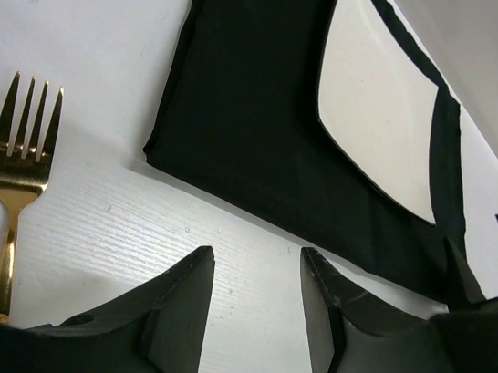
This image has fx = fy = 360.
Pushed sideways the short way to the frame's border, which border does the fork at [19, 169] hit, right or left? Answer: Left.
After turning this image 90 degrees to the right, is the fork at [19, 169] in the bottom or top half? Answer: Top.
